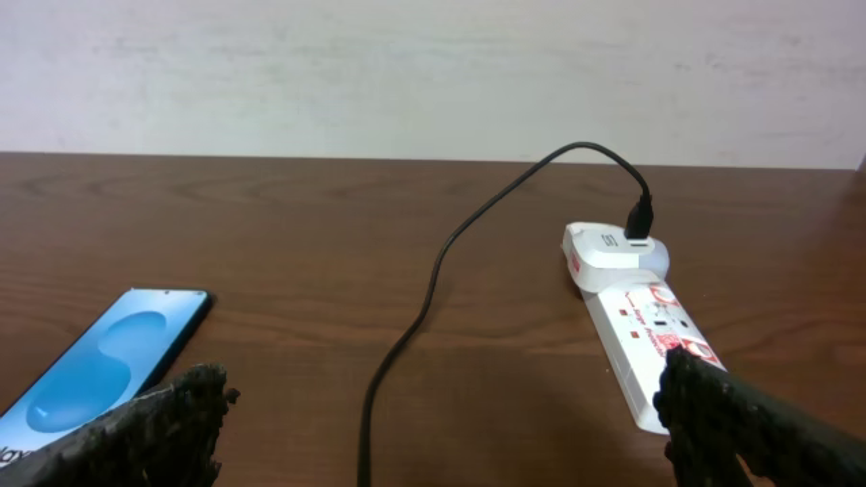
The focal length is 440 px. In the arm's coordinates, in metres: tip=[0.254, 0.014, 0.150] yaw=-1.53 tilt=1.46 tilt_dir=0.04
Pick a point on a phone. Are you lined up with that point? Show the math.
Phone: at (118, 359)
Going straight down, the gripper lands: below the picture
Offset right in the picture: about -0.211 m
Offset up in the picture: about 0.149 m
Picture right, in the arm's axes = (cos(yaw), sin(yaw)) = (cos(-1.53), sin(-1.53)) = (0.041, -0.999)
Picture up, in the arm's axes = (-sin(yaw), cos(yaw)) = (0.999, 0.041)
Move = offset right * picture right + offset up * picture up = -0.211 * (0.041, -0.999) + 0.149 * (0.999, 0.041) = (0.140, 0.217) m
New position = tip + move = (0.254, 0.014) + (0.140, 0.217) = (0.394, 0.231) m
Length of the move = sqrt(0.140^2 + 0.217^2) = 0.258 m
Lined up (within 0.02 m)? 0.258 >= 0.02, so no
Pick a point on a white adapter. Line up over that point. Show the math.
White adapter: at (617, 265)
Going straight down, the gripper lands: below the picture
Offset right in the picture: about 0.139 m
Offset up in the picture: about 0.205 m
Picture right, in the arm's axes = (cos(yaw), sin(yaw)) = (cos(-1.53), sin(-1.53)) = (0.041, -0.999)
Picture up, in the arm's axes = (-sin(yaw), cos(yaw)) = (0.999, 0.041)
Move = offset right * picture right + offset up * picture up = 0.139 * (0.041, -0.999) + 0.205 * (0.999, 0.041) = (0.210, -0.130) m
New position = tip + move = (0.254, 0.014) + (0.210, -0.130) = (0.464, -0.116) m
Length of the move = sqrt(0.210^2 + (-0.130)^2) = 0.247 m
Lined up to begin with (within 0.02 m)? 0.247 >= 0.02, so no
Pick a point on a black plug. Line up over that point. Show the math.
Black plug: at (639, 223)
Going straight down, the gripper lands: below the picture
Offset right in the picture: about 0.160 m
Offset up in the picture: about 0.230 m
Picture right, in the arm's axes = (cos(yaw), sin(yaw)) = (cos(-1.53), sin(-1.53)) = (0.041, -0.999)
Picture up, in the arm's axes = (-sin(yaw), cos(yaw)) = (0.999, 0.041)
Move = offset right * picture right + offset up * picture up = 0.160 * (0.041, -0.999) + 0.230 * (0.999, 0.041) = (0.236, -0.150) m
New position = tip + move = (0.254, 0.014) + (0.236, -0.150) = (0.490, -0.136) m
Length of the move = sqrt(0.236^2 + (-0.150)^2) = 0.280 m
Lined up to begin with (within 0.02 m)? 0.280 >= 0.02, so no
